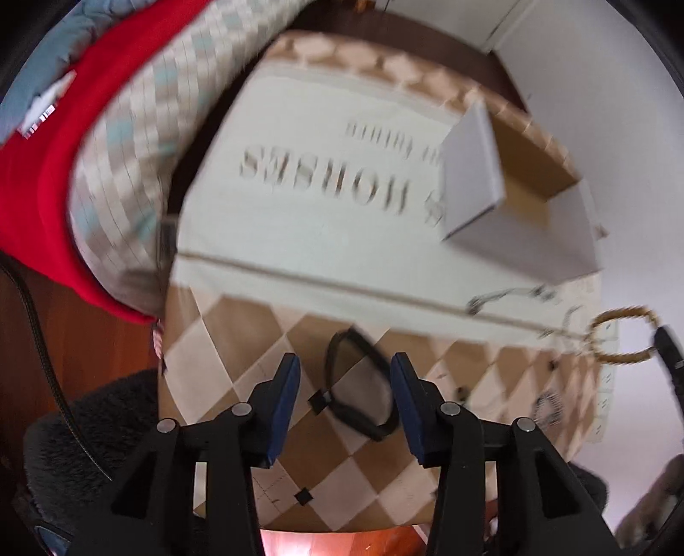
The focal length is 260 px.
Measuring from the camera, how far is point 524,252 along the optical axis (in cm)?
18.7

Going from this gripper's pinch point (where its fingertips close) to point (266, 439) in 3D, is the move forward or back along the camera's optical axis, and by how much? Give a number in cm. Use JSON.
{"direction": "back", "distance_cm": 6.4}

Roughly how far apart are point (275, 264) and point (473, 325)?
16.6cm

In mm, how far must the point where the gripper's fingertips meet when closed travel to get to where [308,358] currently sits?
48

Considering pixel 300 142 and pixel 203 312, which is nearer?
pixel 203 312

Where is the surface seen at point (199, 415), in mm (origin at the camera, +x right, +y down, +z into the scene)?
(-101, 87, 148)

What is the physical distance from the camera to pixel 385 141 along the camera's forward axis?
21.5 cm

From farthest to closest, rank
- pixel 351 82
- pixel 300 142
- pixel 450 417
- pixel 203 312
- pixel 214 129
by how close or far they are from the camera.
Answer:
pixel 214 129 → pixel 351 82 → pixel 300 142 → pixel 203 312 → pixel 450 417

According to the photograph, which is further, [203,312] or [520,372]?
[520,372]

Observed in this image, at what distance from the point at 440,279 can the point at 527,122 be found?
0.373 metres

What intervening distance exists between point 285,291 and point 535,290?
25.0cm

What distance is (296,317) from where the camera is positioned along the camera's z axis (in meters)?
0.174

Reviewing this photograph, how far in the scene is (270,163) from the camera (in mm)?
188

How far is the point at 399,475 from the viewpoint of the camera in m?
0.169

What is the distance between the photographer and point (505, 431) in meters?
0.065

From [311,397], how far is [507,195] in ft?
0.923

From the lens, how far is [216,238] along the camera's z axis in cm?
17.0

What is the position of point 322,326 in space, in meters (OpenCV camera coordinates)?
(-0.014, 0.025, 0.176)

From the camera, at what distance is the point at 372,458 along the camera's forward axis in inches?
6.59

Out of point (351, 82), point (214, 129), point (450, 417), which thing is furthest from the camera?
point (214, 129)

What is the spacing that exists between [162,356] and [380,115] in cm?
28.8

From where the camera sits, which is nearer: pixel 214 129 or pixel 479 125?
pixel 479 125

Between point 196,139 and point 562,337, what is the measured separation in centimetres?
50.5

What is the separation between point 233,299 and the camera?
16.7 centimetres

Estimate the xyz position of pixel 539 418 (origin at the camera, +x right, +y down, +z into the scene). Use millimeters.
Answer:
(218, 143, 206)

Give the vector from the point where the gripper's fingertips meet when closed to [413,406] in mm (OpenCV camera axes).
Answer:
(24, 5, -49)

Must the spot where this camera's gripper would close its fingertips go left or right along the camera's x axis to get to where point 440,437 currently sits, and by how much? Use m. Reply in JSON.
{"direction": "right", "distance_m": 0.030}
